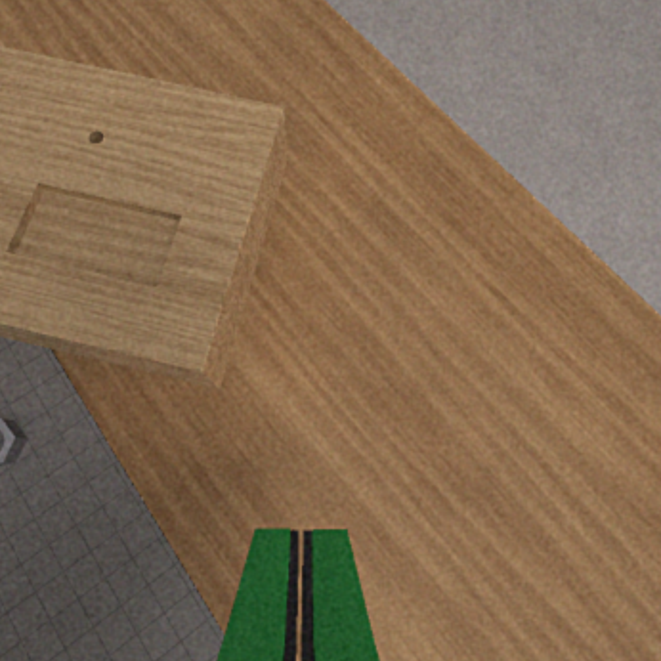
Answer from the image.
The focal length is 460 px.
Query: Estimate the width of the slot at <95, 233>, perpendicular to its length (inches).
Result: 1 inch
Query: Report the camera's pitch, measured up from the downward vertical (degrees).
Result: 17°
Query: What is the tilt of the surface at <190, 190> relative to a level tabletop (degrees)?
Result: 0°
